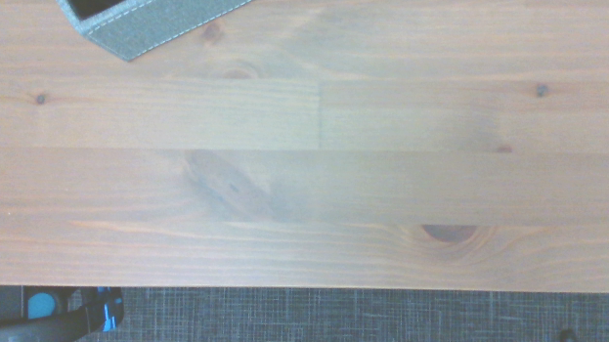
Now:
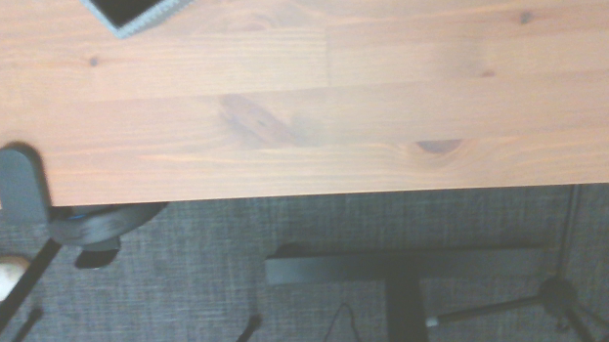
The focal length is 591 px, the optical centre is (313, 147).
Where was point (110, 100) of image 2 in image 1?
[52, 147]
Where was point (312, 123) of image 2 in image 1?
[295, 193]
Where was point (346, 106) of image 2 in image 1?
[338, 175]
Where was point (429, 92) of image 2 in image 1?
[436, 165]
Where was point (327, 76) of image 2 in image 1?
[318, 137]
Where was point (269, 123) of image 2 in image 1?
[243, 189]
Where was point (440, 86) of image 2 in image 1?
[448, 159]
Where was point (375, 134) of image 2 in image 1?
[371, 212]
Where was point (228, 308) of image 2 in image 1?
out of view
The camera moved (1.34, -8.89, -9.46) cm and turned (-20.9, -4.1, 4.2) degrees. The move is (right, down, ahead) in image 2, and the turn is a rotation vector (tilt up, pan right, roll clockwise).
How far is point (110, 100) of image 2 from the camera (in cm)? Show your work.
Same point in image 1: (52, 147)
Lens distortion: small
Without the rotation = (52, 147) rotated by (20.9, 4.1, -4.2) degrees = (79, -56)
Parallax in y = -56 - 100 = -156 px
Pixels from centre = -56 - 147 = -203 px
Depth = (focal length * move down - pixels from centre * move ahead) / parallax = (591 * (-8.89) - (-203) * (-9.46)) / (-156) = (-5253.99 - 1920.38) / (-156) = -7174.37 / (-156) = 46.0 cm
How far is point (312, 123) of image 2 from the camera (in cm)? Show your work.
Same point in image 1: (295, 193)
Lens distortion: small
Without the rotation = (295, 193) rotated by (20.9, 4.1, -4.2) degrees = (333, -28)
Parallax in y = -28 - 123 = -151 px
Pixels from centre = -28 - 147 = -175 px
Depth = (focal length * move down - pixels from centre * move ahead) / parallax = (591 * (-8.89) - (-175) * (-9.46)) / (-151) = (-5253.99 - 1655.5) / (-151) = -6909.49 / (-151) = 45.8 cm
